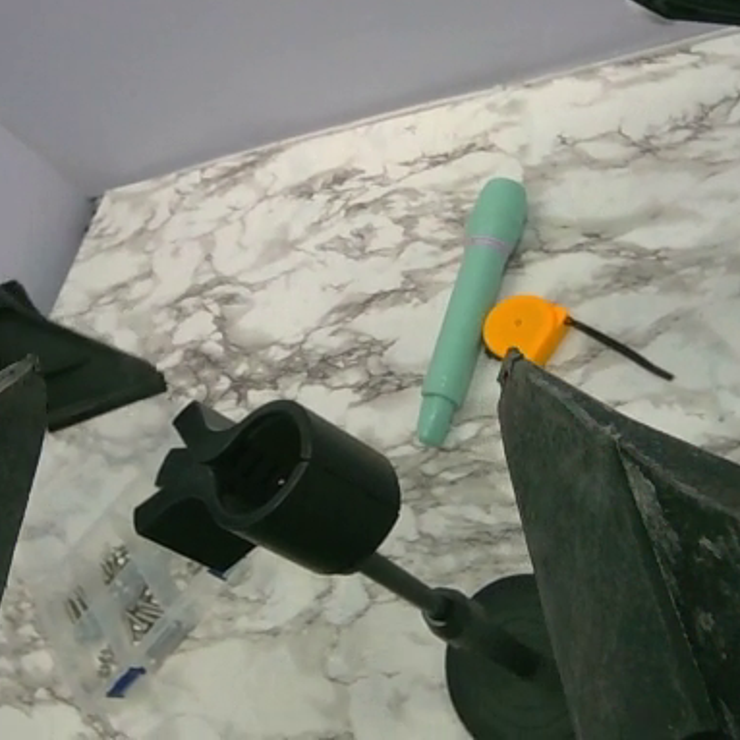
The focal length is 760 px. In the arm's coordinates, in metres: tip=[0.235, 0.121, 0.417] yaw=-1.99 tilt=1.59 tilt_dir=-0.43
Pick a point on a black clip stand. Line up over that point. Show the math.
Black clip stand: pixel (310, 509)
Spot straight below the gripper: (669, 735)
Gap right in the picture ≈ -0.036 m
Gap up in the picture ≈ 0.011 m
Picture right, in the arm's axes = (cos(yaw), sin(yaw)) = (cos(-1.99), sin(-1.99)) = (-0.407, -0.913)
Picture up, in the arm's axes = (-sin(yaw), cos(yaw)) = (0.913, -0.407)
Move = gap right * picture right + gap up * picture up = -0.036 * (-0.407, -0.913) + 0.011 * (0.913, -0.407) = (0.025, 0.028) m
Goal = tip + move = (0.235, 0.121) + (0.025, 0.028) = (0.260, 0.149) m
Distance to move = sqrt(0.025^2 + 0.028^2) = 0.038 m
Lined up to begin with (within 0.02 m)? 0.038 >= 0.02, so no
